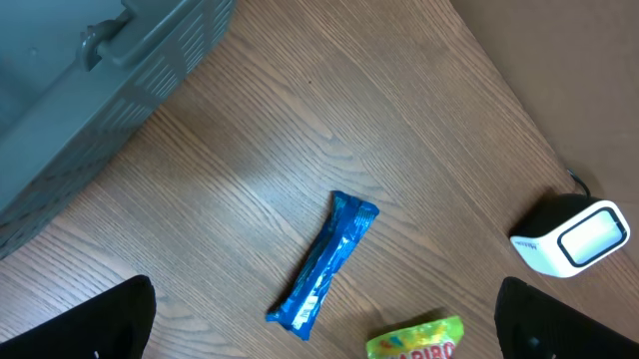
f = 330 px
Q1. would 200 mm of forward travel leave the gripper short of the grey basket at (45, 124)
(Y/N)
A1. N

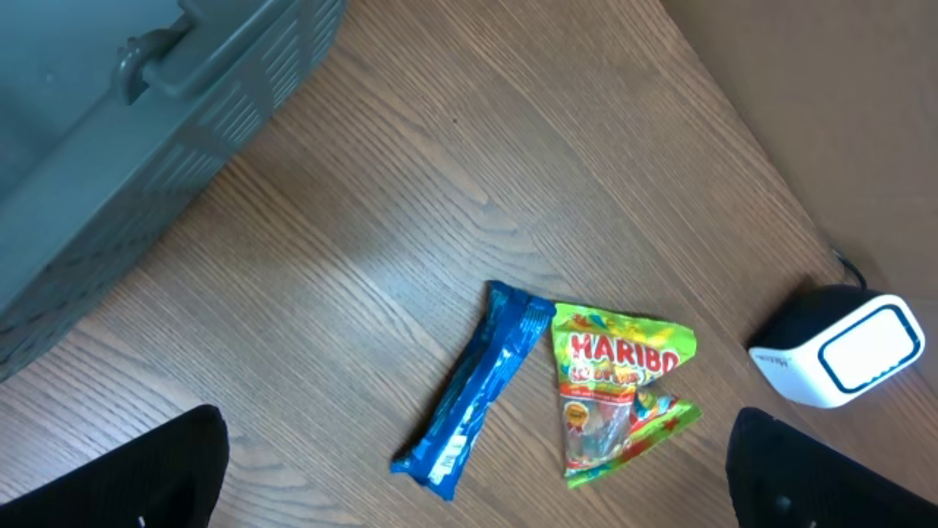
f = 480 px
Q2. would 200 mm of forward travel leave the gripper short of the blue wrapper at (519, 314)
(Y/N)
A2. Y

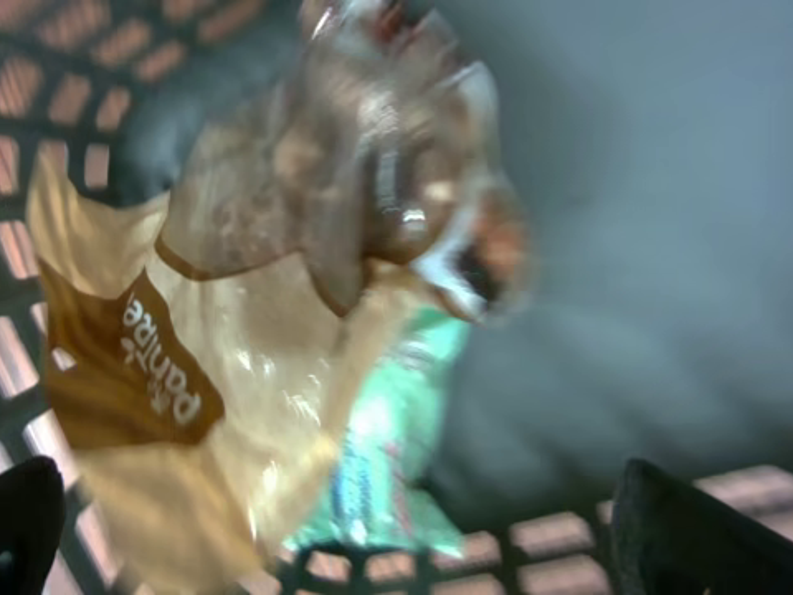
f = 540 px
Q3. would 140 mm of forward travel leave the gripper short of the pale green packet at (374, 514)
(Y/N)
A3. N

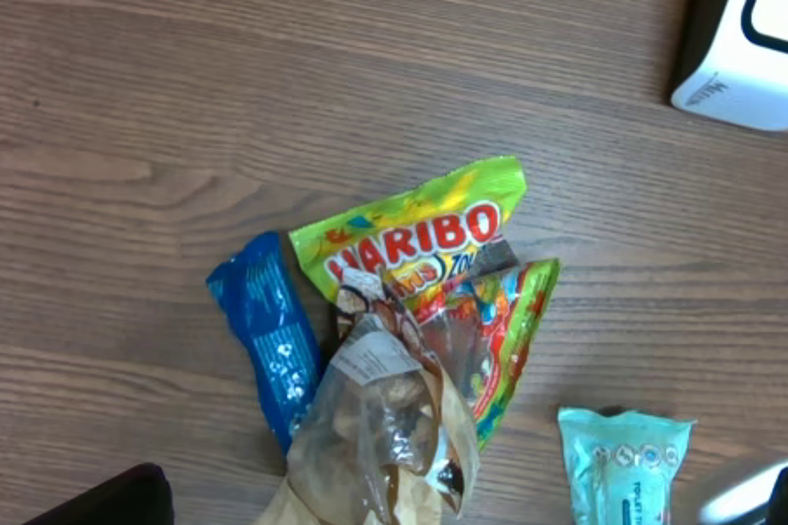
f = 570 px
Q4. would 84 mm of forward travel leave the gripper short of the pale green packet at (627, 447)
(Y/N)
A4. Y

